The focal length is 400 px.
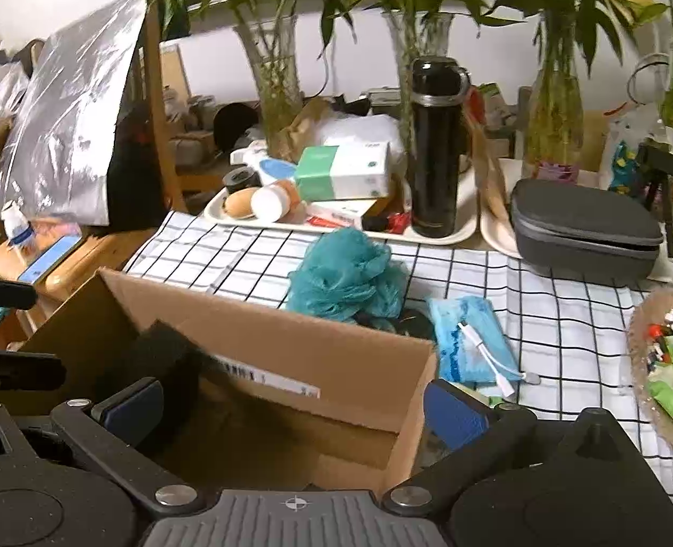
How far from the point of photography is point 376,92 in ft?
3.265

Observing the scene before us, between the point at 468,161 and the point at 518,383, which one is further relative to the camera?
the point at 468,161

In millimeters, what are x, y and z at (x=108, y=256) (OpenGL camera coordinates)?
(-448, 36, -698)

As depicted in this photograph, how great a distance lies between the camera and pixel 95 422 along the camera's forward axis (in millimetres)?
72

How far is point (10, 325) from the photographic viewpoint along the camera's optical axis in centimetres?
80.0

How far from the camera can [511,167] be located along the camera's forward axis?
26.95 inches

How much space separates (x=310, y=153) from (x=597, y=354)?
1.561 feet

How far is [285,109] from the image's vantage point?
26.36 inches

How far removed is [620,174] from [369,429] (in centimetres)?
56.7

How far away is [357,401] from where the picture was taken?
234 millimetres

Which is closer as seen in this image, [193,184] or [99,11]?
[99,11]

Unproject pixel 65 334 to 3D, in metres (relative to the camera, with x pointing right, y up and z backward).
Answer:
(-0.201, -0.045, -0.248)

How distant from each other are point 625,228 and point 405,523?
48.7 cm

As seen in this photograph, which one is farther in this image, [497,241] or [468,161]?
[468,161]

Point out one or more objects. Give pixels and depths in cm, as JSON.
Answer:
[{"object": "blue cloth pouch", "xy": [471, 341], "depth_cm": 36.5}, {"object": "phone", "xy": [50, 258], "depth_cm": 64.5}]

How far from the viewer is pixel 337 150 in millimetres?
580

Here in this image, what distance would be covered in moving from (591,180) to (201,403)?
28.69 inches

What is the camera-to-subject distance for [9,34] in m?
1.148
